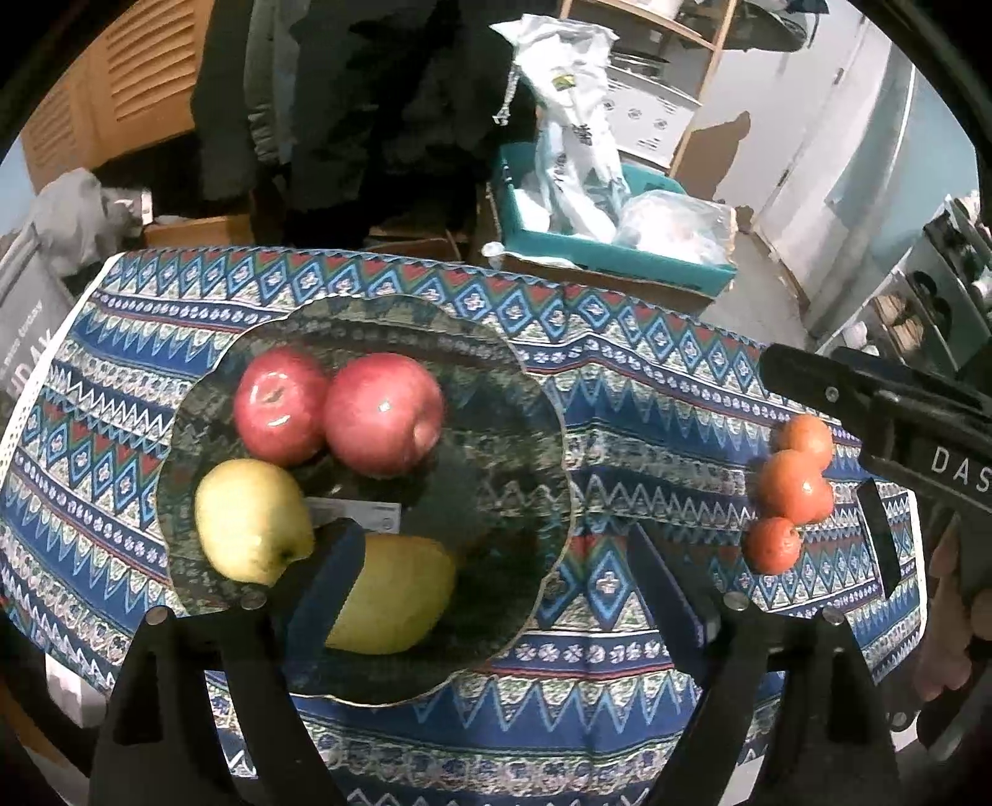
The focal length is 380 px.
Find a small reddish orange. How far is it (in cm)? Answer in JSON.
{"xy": [773, 544], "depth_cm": 21.9}
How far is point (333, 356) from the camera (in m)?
0.257
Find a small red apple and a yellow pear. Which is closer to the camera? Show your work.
Small red apple: at (384, 407), depth ≈ 19.1 cm
Yellow pear: at (253, 519), depth ≈ 15.8 cm
Compare the depths: 15.8 < 19.1
Closer: yellow pear
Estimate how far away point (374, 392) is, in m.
0.191
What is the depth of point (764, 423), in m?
0.317
